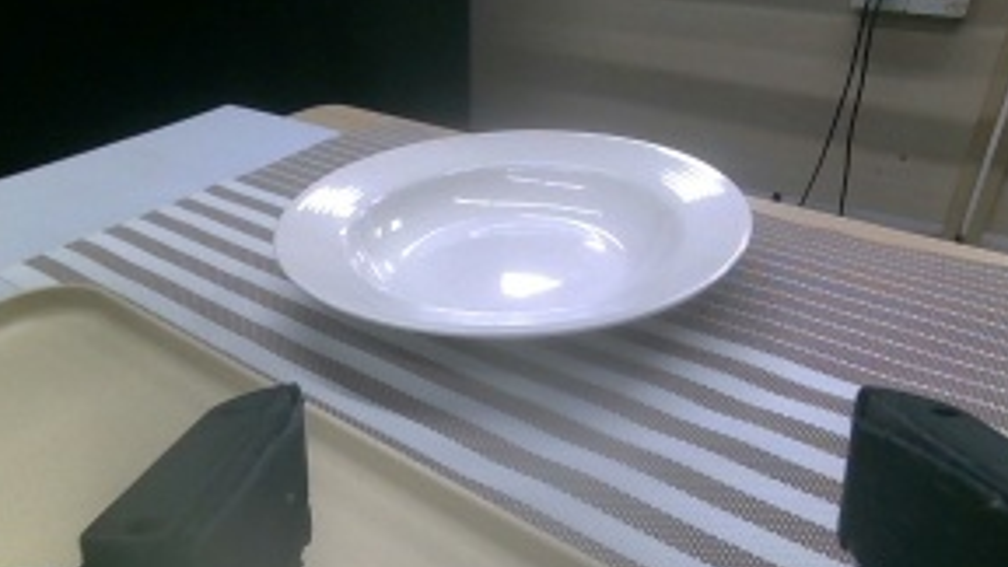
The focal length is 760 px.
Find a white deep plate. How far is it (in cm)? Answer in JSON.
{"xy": [516, 232], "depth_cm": 38.6}
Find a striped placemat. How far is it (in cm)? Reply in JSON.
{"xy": [649, 432], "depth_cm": 26.9}
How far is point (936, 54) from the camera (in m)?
1.209
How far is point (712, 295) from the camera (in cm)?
34.4
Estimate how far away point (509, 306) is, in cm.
32.8
